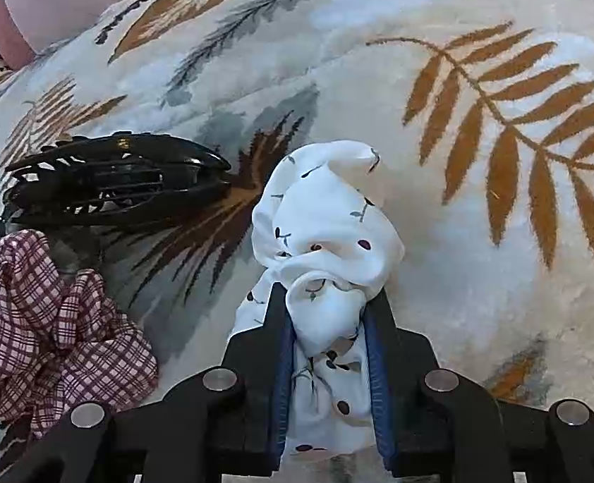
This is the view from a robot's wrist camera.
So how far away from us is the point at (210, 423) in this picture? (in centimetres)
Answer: Estimated at 7.3 cm.
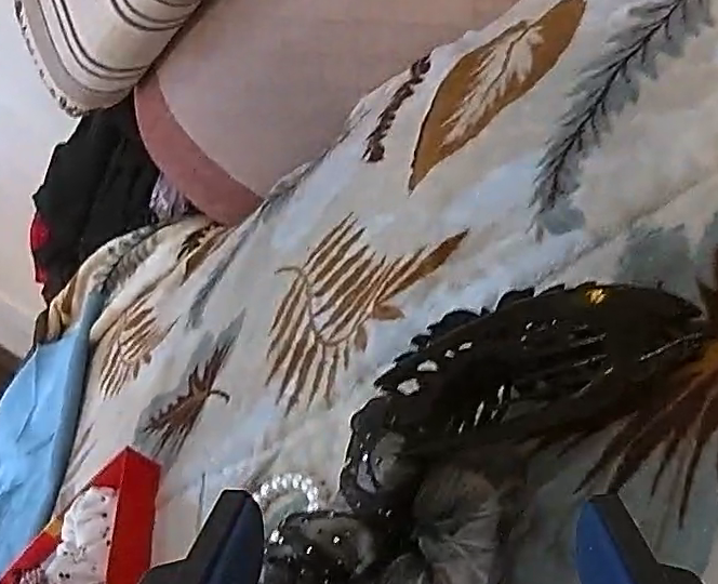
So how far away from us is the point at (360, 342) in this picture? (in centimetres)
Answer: Estimated at 33.6 cm.
